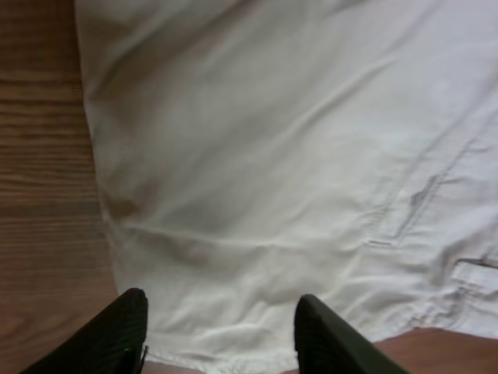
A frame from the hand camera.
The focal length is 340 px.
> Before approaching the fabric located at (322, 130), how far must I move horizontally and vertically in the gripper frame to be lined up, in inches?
right: 1.7 in / up: 1.2 in
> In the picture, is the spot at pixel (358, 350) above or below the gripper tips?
below
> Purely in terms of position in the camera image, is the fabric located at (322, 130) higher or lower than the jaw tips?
higher
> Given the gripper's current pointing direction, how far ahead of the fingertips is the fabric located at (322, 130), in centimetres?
7.2 cm
